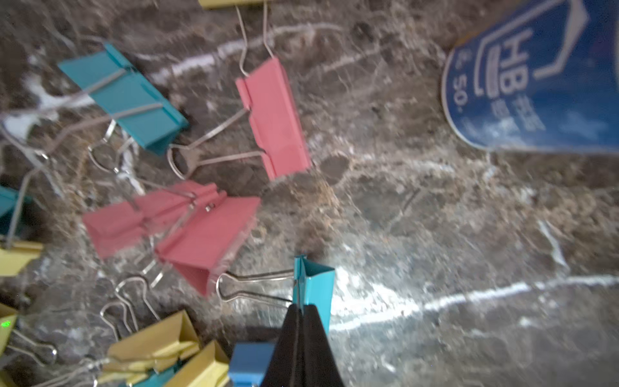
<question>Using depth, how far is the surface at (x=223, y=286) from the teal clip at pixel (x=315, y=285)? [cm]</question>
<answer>approximately 6.7 cm</answer>
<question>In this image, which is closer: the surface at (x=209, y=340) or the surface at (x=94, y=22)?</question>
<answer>the surface at (x=94, y=22)</answer>
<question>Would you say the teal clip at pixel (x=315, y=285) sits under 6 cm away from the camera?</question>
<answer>no</answer>
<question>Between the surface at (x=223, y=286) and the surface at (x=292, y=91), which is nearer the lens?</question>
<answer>the surface at (x=292, y=91)</answer>
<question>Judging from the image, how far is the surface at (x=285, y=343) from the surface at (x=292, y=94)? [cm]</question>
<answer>approximately 10.2 cm</answer>
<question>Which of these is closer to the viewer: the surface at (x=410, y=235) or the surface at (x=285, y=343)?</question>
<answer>the surface at (x=285, y=343)</answer>
